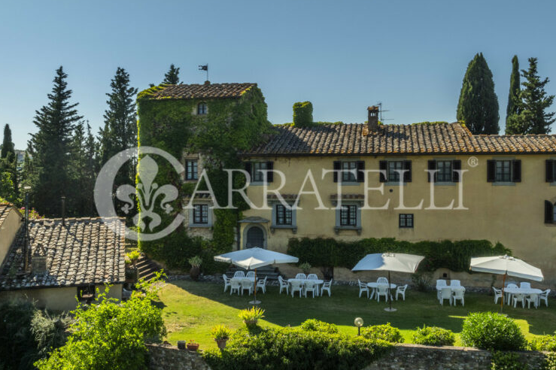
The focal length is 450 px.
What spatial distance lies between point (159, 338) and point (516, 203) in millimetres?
17973

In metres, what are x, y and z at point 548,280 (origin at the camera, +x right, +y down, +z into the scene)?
(13.11, 4.64, 21.33)

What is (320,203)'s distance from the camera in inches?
942

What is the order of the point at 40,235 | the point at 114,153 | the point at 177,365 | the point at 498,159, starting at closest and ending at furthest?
the point at 177,365, the point at 40,235, the point at 498,159, the point at 114,153

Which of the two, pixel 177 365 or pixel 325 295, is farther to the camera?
pixel 325 295

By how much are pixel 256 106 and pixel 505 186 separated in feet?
46.5

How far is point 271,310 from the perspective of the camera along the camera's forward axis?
57.1 ft

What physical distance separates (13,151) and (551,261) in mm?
50354

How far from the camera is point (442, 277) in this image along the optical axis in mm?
22276

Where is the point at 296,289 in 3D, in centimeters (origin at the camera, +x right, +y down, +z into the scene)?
(83, 477, 2035)

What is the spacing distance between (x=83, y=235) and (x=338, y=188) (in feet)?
41.1

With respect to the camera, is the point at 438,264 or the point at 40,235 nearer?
the point at 40,235

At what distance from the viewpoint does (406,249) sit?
22701 mm

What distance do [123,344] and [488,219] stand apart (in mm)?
18057

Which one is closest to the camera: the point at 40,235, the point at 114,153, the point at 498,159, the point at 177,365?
the point at 177,365

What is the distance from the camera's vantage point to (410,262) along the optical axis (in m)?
17.8

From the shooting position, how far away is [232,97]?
2500cm

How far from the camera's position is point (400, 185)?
2310 cm

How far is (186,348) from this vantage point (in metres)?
11.7

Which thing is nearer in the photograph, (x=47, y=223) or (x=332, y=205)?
(x=47, y=223)

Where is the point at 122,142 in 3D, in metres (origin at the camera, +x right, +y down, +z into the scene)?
(-14.52, -3.92, 42.60)

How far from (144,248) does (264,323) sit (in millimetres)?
12657

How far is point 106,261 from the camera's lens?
16.0m
